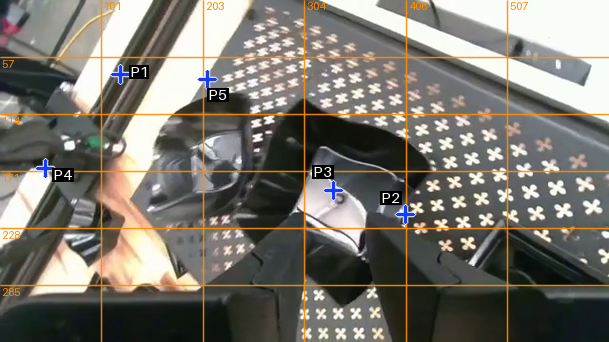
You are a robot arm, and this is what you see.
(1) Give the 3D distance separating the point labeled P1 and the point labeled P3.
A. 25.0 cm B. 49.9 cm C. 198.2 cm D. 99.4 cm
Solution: B.
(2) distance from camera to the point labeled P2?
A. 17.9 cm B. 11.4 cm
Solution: A.
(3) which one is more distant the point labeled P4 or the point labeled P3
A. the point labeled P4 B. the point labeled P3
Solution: A.
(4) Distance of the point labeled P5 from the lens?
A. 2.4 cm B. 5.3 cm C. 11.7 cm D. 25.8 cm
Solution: D.
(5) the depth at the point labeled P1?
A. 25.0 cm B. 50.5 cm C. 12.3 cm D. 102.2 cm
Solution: B.
